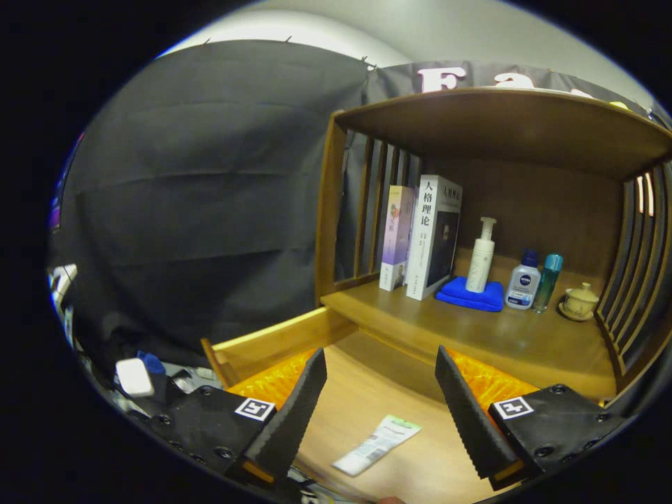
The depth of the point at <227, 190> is 81.1 centimetres.
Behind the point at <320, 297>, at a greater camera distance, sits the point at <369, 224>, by 6.7 centimetres.
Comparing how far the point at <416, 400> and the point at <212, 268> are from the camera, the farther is the point at <212, 268>.
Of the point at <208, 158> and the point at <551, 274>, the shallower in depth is the point at <551, 274>.
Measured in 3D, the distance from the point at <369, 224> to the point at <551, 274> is 39.5 centimetres.
